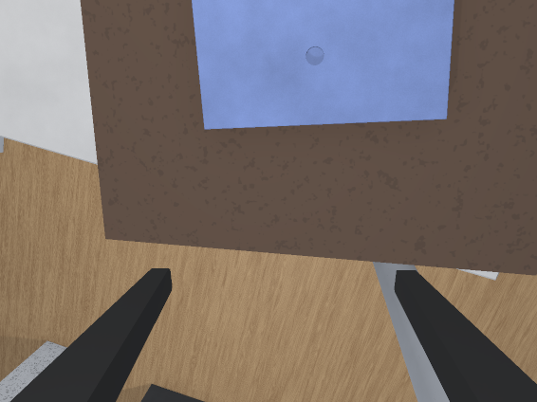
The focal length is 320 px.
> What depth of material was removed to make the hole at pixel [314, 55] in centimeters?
approximately 0.4 centimetres
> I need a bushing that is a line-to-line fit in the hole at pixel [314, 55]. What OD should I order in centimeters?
approximately 1.4 centimetres
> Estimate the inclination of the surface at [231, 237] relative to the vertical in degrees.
approximately 90°
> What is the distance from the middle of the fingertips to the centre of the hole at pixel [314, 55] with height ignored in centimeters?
approximately 10.4 centimetres
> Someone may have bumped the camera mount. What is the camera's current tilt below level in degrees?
approximately 70°
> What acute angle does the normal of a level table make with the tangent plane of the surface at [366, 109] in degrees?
approximately 90°
